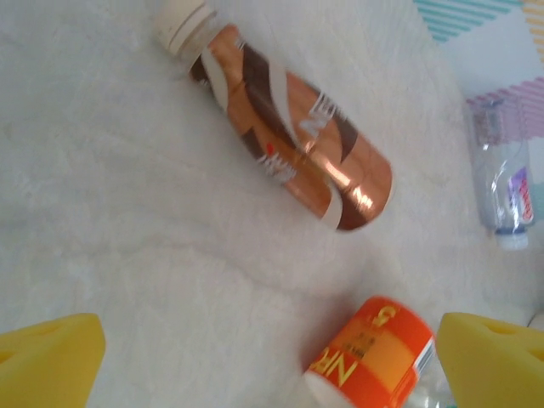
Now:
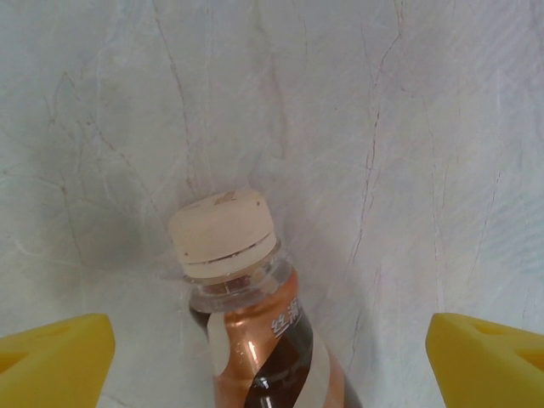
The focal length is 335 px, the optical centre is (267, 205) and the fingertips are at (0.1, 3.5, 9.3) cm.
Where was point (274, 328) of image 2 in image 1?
[237, 45]
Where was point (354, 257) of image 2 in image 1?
[277, 42]
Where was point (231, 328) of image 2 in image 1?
[214, 52]
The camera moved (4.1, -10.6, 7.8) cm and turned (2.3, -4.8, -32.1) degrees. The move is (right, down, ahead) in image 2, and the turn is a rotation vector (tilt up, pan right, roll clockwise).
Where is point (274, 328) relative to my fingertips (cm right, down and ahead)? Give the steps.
In image 1: (237, 45)
Lens distortion: small
With the camera's turn undone = (237, 45) rotated by (-2.3, 4.8, 32.1) degrees = (349, 76)
Shift in y = 76 - 328 = -252 px
Pixels from centre = 76 - 205 = -129 px
Depth = (focal length * move down - pixels from centre * move ahead) / shift = (335 * (-10.6) - (-129) * 7.8) / (-252) = (-3551 - (-1006.2)) / (-252) = -2544.8 / (-252) = 10.1 cm
Right of the camera = (x - centre x) * depth / focal length = (274 - 267) * 10.1 / 335 = 0.2 cm
Down from the camera = (y - centre y) * depth / focal length = (328 - 205) * 10.1 / 335 = 3.7 cm
From the fingertips = (right, down, depth) - fingertips = (0.2, 3.7, 10.1) - (0.1, 3.5, 9.3) = (0.1, 0.2, 0.8) cm
Between the fingers? maybe
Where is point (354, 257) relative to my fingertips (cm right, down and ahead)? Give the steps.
In image 1: (277, 42)
Lens distortion: small
With the camera's turn undone = (277, 42) rotated by (-2.3, 4.8, 32.1) degrees = (385, 93)
Shift in y = 93 - 257 = -164 px
Pixels from centre = 93 - 205 = -112 px
Depth = (focal length * move down - pixels from centre * move ahead) / shift = (335 * (-10.6) - (-112) * 7.8) / (-164) = (-3551 - (-873.6)) / (-164) = -2677.4 / (-164) = 16.3 cm
Right of the camera = (x - centre x) * depth / focal length = (354 - 267) * 16.3 / 335 = 4.2 cm
Down from the camera = (y - centre y) * depth / focal length = (257 - 205) * 16.3 / 335 = 2.5 cm
From the fingertips = (right, down, depth) - fingertips = (4.2, 2.5, 16.3) - (0.1, 3.5, 9.3) = (4.1, -1.0, 7.0) cm
Between the fingers? no
